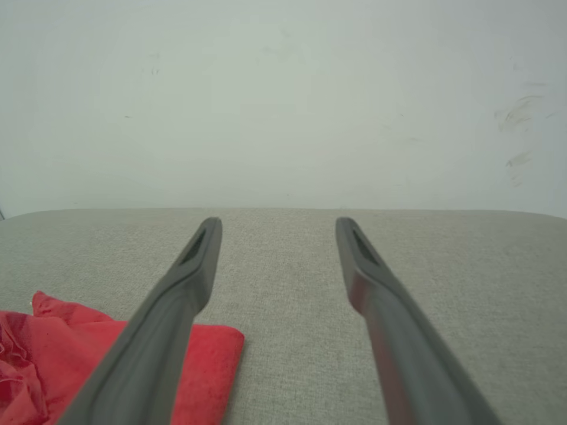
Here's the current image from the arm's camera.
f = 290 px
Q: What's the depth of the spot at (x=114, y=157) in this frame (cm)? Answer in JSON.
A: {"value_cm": 73.7}
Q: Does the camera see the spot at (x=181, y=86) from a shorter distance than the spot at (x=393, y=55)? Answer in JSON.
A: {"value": false}
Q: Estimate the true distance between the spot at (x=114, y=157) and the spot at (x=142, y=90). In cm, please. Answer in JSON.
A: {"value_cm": 20.1}
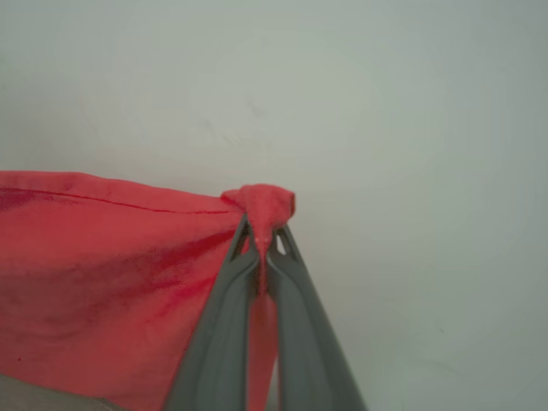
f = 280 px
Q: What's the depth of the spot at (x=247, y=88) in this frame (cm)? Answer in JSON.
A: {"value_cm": 21.6}
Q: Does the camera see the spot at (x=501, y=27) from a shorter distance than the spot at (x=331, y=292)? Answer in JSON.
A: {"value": true}
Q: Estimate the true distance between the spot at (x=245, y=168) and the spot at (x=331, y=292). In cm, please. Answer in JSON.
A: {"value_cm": 14.9}
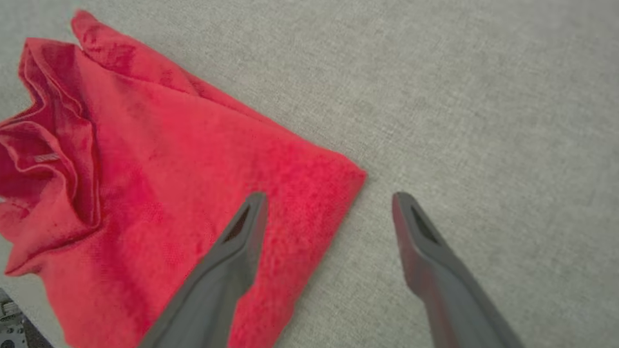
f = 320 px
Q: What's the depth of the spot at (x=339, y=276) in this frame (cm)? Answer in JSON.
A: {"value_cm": 17.0}
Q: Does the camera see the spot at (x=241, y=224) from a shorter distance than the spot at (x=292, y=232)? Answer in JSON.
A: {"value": true}
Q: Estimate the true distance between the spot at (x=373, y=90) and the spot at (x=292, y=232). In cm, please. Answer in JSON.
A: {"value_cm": 10.2}
